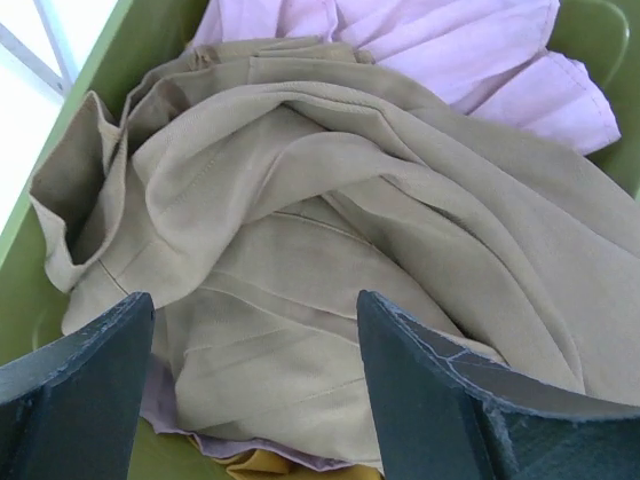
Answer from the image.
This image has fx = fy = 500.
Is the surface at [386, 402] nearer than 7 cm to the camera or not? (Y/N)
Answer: N
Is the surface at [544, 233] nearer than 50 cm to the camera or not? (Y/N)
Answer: Y
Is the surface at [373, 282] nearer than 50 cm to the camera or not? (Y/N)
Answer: Y
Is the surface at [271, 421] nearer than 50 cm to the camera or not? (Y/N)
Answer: Y
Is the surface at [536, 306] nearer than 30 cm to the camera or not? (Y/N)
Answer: Y
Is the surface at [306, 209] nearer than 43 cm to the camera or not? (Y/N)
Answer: Y
